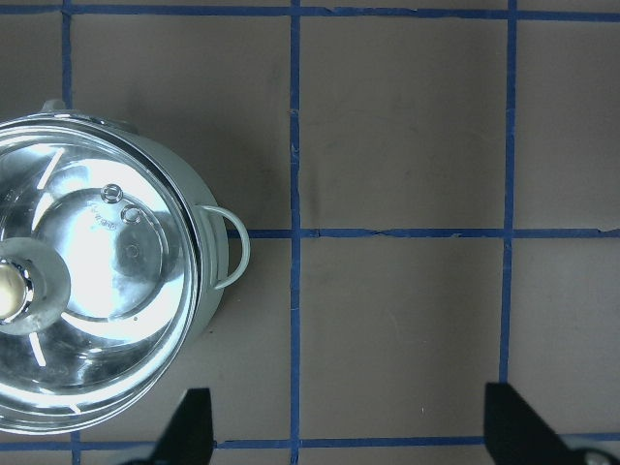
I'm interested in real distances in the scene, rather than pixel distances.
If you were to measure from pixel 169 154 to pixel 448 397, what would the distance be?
0.398 meters

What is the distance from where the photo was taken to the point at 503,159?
1.630ft

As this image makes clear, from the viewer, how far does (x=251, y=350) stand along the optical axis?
50.1 cm

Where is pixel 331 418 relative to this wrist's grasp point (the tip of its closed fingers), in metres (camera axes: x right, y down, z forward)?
(0.011, 0.152, 0.349)

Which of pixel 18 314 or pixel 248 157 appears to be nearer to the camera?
pixel 18 314

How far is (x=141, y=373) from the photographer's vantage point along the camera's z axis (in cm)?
37.2

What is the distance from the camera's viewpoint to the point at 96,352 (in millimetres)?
423

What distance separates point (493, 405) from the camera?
0.137 metres

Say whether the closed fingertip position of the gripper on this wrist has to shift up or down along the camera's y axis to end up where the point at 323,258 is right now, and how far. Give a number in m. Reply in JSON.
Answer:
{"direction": "up", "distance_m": 0.029}

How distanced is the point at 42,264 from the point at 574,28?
56.6 centimetres

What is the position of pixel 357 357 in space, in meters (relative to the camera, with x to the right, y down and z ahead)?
(0.051, 0.141, 0.506)

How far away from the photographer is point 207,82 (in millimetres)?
483

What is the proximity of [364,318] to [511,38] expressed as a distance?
346 millimetres

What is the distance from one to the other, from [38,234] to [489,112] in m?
0.487

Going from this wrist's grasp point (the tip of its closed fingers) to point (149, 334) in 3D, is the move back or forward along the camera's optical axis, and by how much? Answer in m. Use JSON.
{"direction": "forward", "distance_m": 0.274}

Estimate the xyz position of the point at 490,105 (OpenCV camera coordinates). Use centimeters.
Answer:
(19.5, -14.0, 49.3)

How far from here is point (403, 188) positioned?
49.6cm

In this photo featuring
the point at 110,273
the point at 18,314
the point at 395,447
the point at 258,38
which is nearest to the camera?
the point at 18,314

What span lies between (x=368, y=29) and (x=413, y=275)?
27.2cm

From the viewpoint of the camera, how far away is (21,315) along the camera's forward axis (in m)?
0.299

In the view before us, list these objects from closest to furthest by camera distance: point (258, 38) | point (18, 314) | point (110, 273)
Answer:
point (18, 314), point (110, 273), point (258, 38)

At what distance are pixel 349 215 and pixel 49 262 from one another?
29.0 centimetres

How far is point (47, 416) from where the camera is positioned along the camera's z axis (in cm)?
37.4

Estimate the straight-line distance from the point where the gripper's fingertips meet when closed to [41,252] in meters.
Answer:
0.266

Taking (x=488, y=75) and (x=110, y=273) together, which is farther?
(x=488, y=75)

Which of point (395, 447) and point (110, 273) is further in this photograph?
point (395, 447)

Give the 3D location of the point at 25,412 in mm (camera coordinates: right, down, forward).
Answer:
(-239, 150, 374)
